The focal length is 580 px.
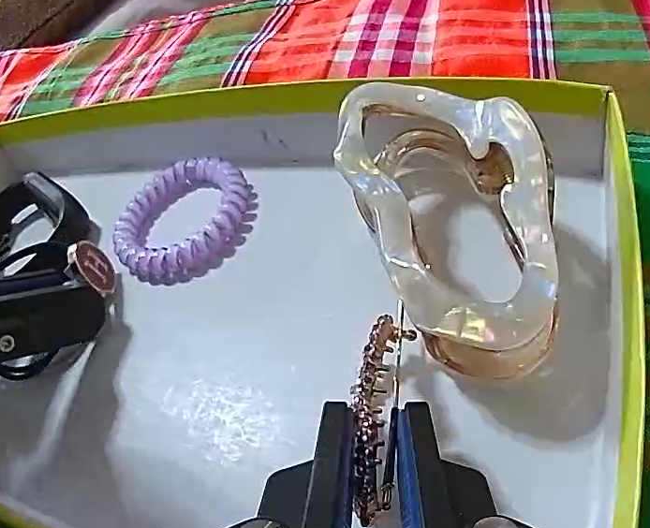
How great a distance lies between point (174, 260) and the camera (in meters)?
0.187

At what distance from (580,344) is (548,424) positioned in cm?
2.3

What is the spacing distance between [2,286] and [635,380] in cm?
17.5

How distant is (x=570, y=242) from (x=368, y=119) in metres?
0.068

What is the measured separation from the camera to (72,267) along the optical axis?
17.8 cm

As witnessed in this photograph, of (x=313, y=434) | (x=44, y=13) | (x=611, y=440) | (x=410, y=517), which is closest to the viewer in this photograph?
(x=410, y=517)

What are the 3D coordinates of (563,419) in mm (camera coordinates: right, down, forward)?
(57, 37, 126)

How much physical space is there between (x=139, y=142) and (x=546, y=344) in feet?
0.578

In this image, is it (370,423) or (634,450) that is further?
(370,423)

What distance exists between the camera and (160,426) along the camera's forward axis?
0.154 m

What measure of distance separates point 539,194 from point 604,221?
0.155 feet

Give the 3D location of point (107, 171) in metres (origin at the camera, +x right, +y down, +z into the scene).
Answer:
(-0.096, -0.041, 0.239)

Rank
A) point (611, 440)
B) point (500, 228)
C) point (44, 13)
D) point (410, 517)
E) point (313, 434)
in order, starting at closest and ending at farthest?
point (410, 517)
point (611, 440)
point (313, 434)
point (500, 228)
point (44, 13)

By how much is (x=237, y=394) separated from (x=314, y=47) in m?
0.166

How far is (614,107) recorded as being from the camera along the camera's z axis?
14.1 centimetres

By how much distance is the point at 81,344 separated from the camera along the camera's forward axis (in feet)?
0.592

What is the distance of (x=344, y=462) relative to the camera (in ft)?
0.324

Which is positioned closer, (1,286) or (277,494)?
(277,494)

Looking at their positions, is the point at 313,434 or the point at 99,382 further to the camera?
the point at 99,382

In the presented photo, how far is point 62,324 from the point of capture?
0.164 metres

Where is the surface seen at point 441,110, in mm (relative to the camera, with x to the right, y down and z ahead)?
(32, -43, 153)

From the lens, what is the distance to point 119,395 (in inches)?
6.46

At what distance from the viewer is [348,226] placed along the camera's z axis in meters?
0.182
